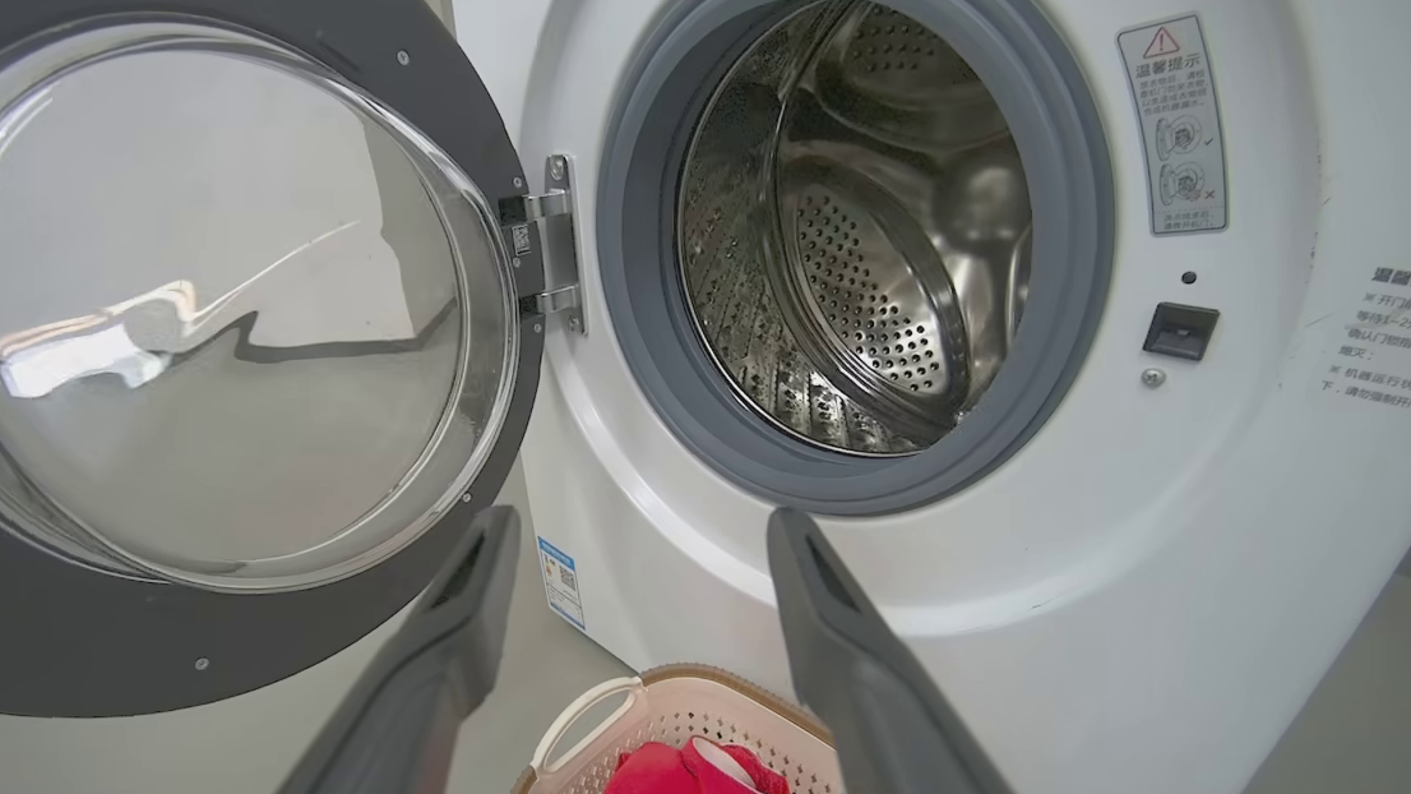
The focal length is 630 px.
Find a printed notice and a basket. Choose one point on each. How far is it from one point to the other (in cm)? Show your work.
Printed notice: pixel (1165, 51), depth ≈ 23.1 cm
Basket: pixel (689, 700), depth ≈ 52.5 cm
Difference in the image plane ≈ 40.6 cm
Depth difference = 52.5 − 23.1 = 29.4 cm
Distance = √(difference in the image plane² + depth difference²) = √(40.6² + 29.4²) = 50.1 cm
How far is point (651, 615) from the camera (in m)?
0.60
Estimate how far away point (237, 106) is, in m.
0.34
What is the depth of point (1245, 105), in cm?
21.9
